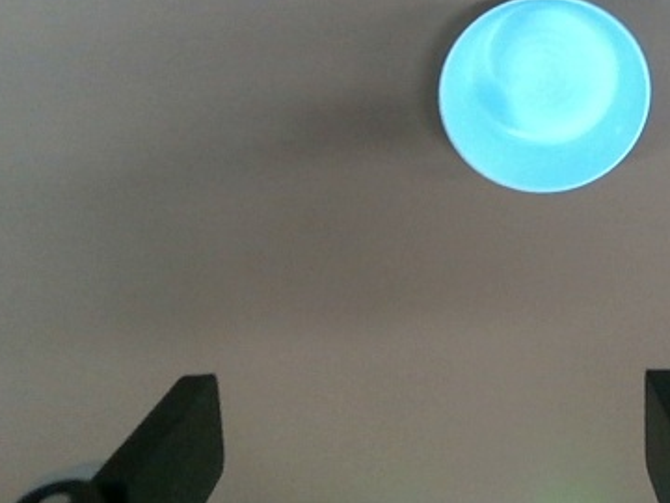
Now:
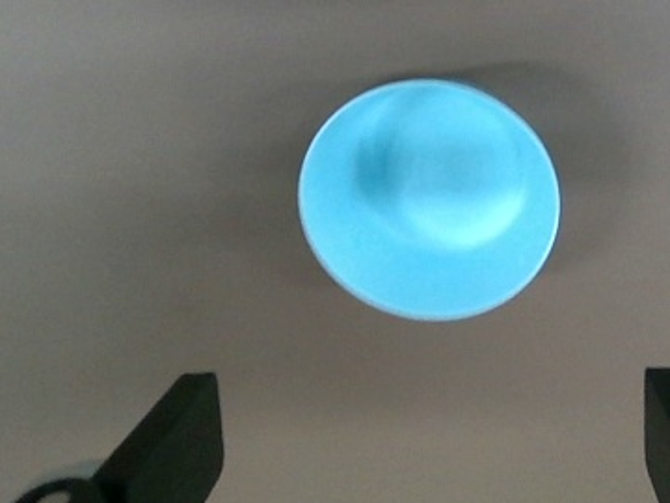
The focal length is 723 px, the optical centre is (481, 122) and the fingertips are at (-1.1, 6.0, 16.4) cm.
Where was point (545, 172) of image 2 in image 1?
[639, 64]
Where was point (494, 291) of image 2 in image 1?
[589, 169]
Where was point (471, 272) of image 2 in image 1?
[569, 154]
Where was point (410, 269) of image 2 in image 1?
[515, 156]
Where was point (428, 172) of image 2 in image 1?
[535, 71]
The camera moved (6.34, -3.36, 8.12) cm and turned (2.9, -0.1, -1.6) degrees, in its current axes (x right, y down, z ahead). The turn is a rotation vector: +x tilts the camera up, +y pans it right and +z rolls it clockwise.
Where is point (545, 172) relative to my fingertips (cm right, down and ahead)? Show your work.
Same point in image 1: (639, 64)
Lens distortion: small
Corrected for the turn = (639, 64) rotated by (-2.9, 0.1, 1.6) degrees = (641, 105)
Disparity in x = 641 - 545 = 96 px
Pixels from centre = 641 - 481 = 160 px
Depth = (focal length * move right - pixels from centre * move ahead) / disparity = (723 * 6.34 - 160 * 8.12) / 96 = (4583.82 - 1299.2) / 96 = 3284.62 / 96 = 34.2 cm
Right of the camera = (x - centre x) * depth / focal length = (545 - 481) * 34.2 / 723 = 3.0 cm
Down from the camera = (y - centre y) * depth / focal length = (172 - 122) * 34.2 / 723 = 2.4 cm
From the fingertips = (right, down, depth) - fingertips = (3.0, 2.4, 34.2) - (-1.1, 6.0, 16.4) = (4.1, -3.6, 17.8) cm
Between the fingers? no
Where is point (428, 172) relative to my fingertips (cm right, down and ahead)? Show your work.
Same point in image 1: (535, 71)
Lens distortion: small
Corrected for the turn = (535, 71) rotated by (-2.9, 0.1, 1.6) degrees = (537, 109)
Disparity in x = 537 - 428 = 109 px
Pixels from centre = 537 - 481 = 56 px
Depth = (focal length * move right - pixels from centre * move ahead) / disparity = (723 * 6.34 - 56 * 8.12) / 109 = (4583.82 - 454.72) / 109 = 4129.1 / 109 = 37.9 cm
Right of the camera = (x - centre x) * depth / focal length = (428 - 481) * 37.9 / 723 = -2.8 cm
Down from the camera = (y - centre y) * depth / focal length = (172 - 122) * 37.9 / 723 = 2.6 cm
From the fingertips = (right, down, depth) - fingertips = (-2.8, 2.6, 37.9) - (-1.1, 6.0, 16.4) = (-1.7, -3.4, 21.5) cm
Between the fingers? no
